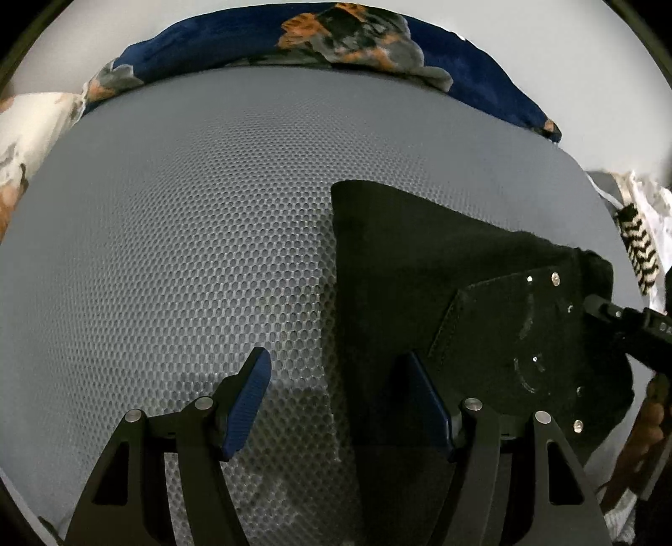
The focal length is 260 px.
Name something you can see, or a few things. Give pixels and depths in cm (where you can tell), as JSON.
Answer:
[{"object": "black-and-white striped cloth", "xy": [637, 248]}, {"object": "studded back pocket", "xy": [525, 337], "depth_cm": 12.0}, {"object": "navy floral pillow", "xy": [337, 38]}, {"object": "white floral pillow", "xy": [25, 137]}, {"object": "grey honeycomb mat", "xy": [189, 217], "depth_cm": 15.1}]

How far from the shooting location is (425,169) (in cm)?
21.2

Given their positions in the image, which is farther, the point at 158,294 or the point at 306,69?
the point at 306,69

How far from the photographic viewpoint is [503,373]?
11.3 centimetres

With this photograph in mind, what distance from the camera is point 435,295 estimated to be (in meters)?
0.119

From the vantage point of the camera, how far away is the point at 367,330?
4.35 inches

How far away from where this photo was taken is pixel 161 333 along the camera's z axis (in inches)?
4.67

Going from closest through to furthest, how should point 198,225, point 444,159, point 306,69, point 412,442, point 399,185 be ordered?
point 412,442, point 198,225, point 399,185, point 444,159, point 306,69

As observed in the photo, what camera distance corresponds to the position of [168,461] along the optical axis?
8.7cm

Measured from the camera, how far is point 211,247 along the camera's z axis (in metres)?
0.144

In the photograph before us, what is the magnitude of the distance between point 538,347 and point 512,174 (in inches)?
9.73

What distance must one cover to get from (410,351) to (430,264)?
0.144ft

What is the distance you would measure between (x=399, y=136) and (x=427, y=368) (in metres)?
0.233

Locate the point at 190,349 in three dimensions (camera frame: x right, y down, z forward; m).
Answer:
(-0.078, 0.035, 0.119)

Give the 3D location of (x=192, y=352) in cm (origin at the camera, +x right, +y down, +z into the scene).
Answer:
(-7.6, 3.6, 11.8)

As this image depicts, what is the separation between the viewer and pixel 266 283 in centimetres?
14.1

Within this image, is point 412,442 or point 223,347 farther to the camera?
point 223,347

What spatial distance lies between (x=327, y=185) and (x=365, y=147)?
69 millimetres
